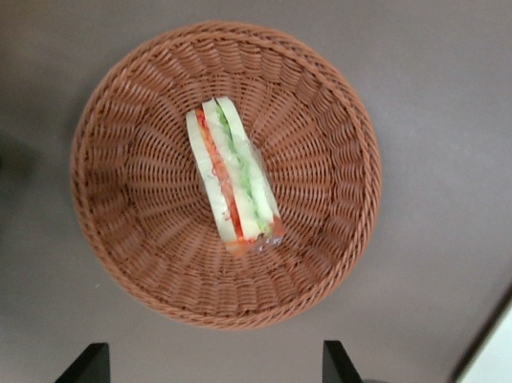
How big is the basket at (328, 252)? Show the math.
Real size ≈ 29.1 cm
Edge pixels: (129, 54), (324, 297)
Size in the image = sqrt((324 - 129)^2 + (297 - 54)^2) = 312 px
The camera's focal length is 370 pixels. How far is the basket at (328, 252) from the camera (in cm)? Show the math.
Depth = focal length * real size / size in the image = 370 * 29.1 / 312 = 34.5 cm
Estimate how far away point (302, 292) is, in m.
0.377
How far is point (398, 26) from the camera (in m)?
0.370
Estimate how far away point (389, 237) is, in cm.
41.8
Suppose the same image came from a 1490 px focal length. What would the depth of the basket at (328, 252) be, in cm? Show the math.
Depth = focal length * real size / size in the image = 1490 * 29.1 / 312 = 139.0 cm
